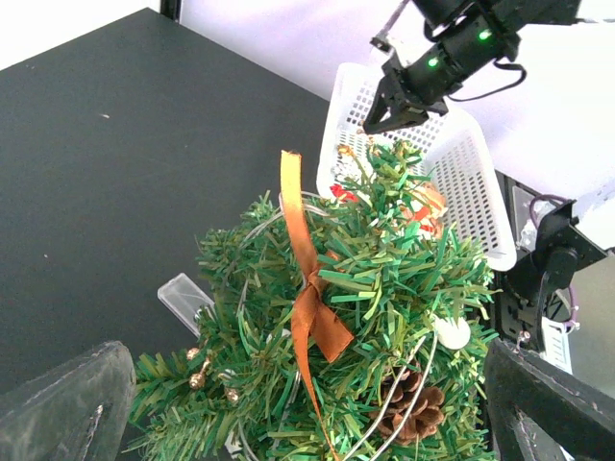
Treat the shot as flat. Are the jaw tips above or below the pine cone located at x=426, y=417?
above
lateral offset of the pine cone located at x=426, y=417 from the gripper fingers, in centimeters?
5.3 cm right
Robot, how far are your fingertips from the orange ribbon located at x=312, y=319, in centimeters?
about 6.4 cm
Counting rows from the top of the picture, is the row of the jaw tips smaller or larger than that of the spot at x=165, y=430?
smaller
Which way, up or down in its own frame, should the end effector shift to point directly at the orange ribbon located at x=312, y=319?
down
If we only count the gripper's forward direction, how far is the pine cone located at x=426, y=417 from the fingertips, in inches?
about 1.9 in
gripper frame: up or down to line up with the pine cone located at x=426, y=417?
down
